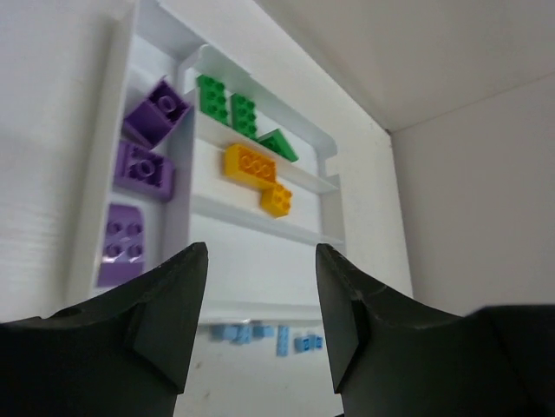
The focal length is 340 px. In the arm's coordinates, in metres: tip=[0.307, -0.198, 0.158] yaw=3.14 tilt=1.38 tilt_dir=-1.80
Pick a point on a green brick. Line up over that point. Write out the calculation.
Green brick: pixel (244, 116)
Spot straight below the gripper: (109, 291)
Gap right in the image ≈ 0.112 m
Gap up in the image ≈ 0.211 m
Image right, in the arm's axes = (cos(yaw), sin(yaw)) = (cos(3.14), sin(3.14)) = (-1.000, 0.002)
Image up, in the arm's axes = (-sin(yaw), cos(yaw)) = (-0.002, -1.000)
Move = gap right * image right + gap up * image up = 0.112 * (-1.000, 0.002) + 0.211 * (-0.002, -1.000) = (-0.112, -0.211) m
Goal = tip + move = (0.307, -0.198) + (-0.112, -0.211) = (0.195, -0.409) m
Distance to move = sqrt((-0.112)^2 + (-0.211)^2) = 0.239 m
Lined up before moving (within 0.02 m)? 0.239 >= 0.02, so no
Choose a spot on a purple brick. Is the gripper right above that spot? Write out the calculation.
Purple brick: pixel (143, 171)
Spot straight below the gripper: (109, 291)
Gap right in the image ≈ 0.003 m
Gap up in the image ≈ 0.093 m
Image right, in the arm's axes = (cos(yaw), sin(yaw)) = (cos(3.14), sin(3.14)) = (-1.000, 0.002)
Image up, in the arm's axes = (-sin(yaw), cos(yaw)) = (-0.002, -1.000)
Move = gap right * image right + gap up * image up = 0.003 * (-1.000, 0.002) + 0.093 * (-0.002, -1.000) = (-0.003, -0.093) m
Goal = tip + move = (0.307, -0.198) + (-0.003, -0.093) = (0.304, -0.291) m
Distance to move = sqrt((-0.003)^2 + (-0.093)^2) = 0.093 m
Lined up (within 0.02 m)? 0.093 >= 0.02, so no
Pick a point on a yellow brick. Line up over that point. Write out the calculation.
Yellow brick: pixel (249, 167)
Spot straight below the gripper: (109, 291)
Gap right in the image ≈ 0.112 m
Gap up in the image ≈ 0.140 m
Image right, in the arm's axes = (cos(yaw), sin(yaw)) = (cos(3.14), sin(3.14)) = (-1.000, 0.002)
Image up, in the arm's axes = (-sin(yaw), cos(yaw)) = (-0.002, -1.000)
Move = gap right * image right + gap up * image up = 0.112 * (-1.000, 0.002) + 0.140 * (-0.002, -1.000) = (-0.112, -0.140) m
Goal = tip + move = (0.307, -0.198) + (-0.112, -0.140) = (0.195, -0.338) m
Distance to move = sqrt((-0.112)^2 + (-0.140)^2) = 0.179 m
Lined up before moving (within 0.02 m)? 0.179 >= 0.02, so no
